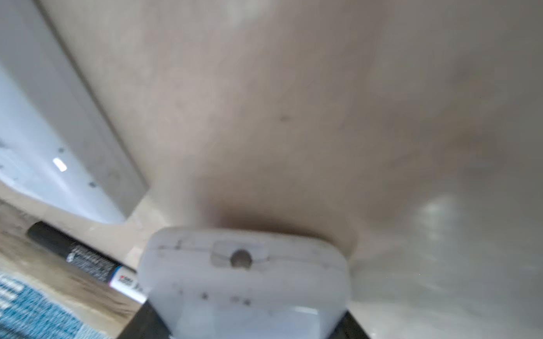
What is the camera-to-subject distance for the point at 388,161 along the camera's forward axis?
0.142ft

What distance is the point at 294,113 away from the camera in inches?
1.64

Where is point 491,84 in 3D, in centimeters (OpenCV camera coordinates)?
(2.4, -0.9, 3.1)

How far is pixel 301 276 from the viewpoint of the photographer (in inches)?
2.39

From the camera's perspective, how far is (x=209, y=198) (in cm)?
7.2

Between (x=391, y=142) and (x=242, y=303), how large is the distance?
0.149ft

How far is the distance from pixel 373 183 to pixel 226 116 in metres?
0.03

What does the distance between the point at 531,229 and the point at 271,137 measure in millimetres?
42

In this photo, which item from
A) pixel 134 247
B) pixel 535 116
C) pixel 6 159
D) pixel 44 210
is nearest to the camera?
pixel 535 116

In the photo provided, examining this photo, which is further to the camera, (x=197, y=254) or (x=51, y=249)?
(x=51, y=249)

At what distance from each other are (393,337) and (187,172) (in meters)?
0.09

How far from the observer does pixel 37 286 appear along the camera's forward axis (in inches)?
7.62

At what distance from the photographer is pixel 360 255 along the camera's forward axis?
6.7 centimetres

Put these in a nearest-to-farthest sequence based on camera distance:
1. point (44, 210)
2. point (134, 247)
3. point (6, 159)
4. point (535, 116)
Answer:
point (535, 116)
point (6, 159)
point (134, 247)
point (44, 210)

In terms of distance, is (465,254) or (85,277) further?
(85,277)

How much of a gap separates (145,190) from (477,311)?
9.1 centimetres

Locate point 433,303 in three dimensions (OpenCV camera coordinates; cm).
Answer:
(3.9, 3.1, 7.1)

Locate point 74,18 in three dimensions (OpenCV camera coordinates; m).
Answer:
(-0.033, -0.023, 0.039)

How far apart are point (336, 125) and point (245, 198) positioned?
0.03 meters

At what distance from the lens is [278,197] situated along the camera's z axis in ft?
0.20

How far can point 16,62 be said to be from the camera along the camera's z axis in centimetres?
3.9

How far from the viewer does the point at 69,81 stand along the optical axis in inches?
1.91

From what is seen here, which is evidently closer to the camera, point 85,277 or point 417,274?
point 417,274
